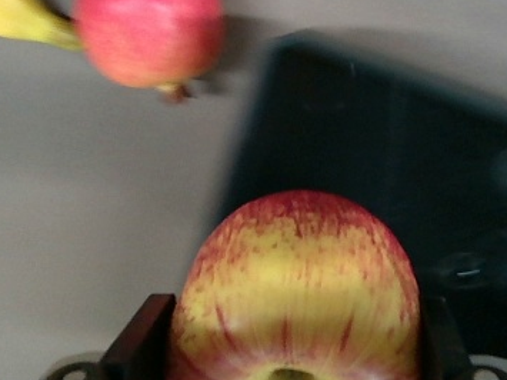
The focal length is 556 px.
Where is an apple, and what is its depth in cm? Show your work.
Position in the image: (299, 294)
Endpoints: (172, 327), (419, 327)
Size in the image = 419 − 172 = 247 px
True size ≈ 6.1 cm
Depth = focal length × true size ÷ size in the image = 556 × 6.1 ÷ 247 = 13.7 cm
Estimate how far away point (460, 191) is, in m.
0.389
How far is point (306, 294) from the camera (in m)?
0.128
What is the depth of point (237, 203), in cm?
39.1
